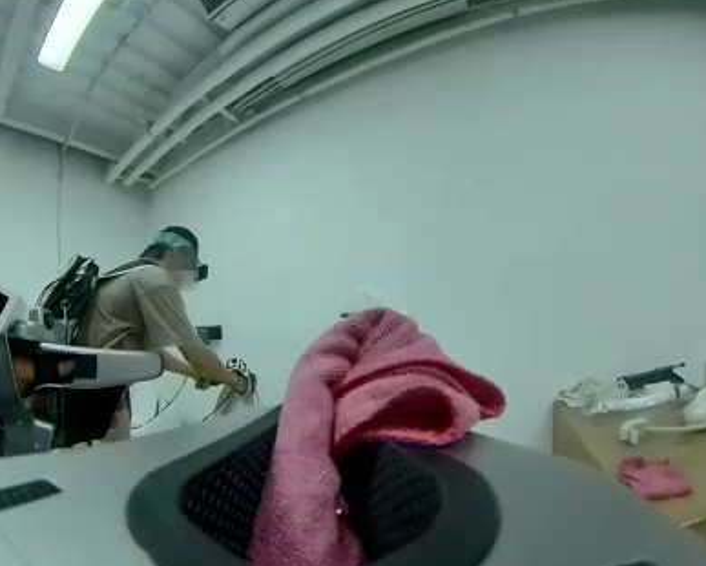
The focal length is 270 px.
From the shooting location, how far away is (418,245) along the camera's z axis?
1.238m

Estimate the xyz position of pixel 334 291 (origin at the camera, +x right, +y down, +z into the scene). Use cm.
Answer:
(-9.1, 4.2, 139.3)

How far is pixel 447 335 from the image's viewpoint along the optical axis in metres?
1.164

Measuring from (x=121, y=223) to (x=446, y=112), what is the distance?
2.719 m

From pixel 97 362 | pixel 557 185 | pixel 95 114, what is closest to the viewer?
pixel 97 362

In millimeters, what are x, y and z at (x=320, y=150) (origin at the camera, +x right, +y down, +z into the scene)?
(-178, -761, 1488)

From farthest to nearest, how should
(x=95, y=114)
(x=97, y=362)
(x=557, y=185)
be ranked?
1. (x=95, y=114)
2. (x=557, y=185)
3. (x=97, y=362)

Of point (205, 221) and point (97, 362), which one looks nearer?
point (97, 362)

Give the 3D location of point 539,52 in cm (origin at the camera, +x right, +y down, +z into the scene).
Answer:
(96.9, -113.4, 101.7)

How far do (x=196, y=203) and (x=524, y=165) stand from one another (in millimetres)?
2177

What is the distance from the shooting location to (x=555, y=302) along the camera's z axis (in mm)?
996

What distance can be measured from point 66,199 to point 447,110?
2867 mm

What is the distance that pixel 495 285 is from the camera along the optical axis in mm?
1098

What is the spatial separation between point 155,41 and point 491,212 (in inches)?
85.91

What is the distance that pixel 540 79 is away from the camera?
1.021m

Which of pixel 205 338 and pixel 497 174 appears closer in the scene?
pixel 497 174

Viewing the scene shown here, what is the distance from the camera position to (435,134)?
4.034 ft

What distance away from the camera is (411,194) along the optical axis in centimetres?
126.3

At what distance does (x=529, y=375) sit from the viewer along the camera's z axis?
3.334ft

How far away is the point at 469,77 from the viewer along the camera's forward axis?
3.817 feet

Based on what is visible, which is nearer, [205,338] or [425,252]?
[425,252]

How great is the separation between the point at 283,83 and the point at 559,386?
7.117ft

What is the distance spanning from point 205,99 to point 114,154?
118.5 cm
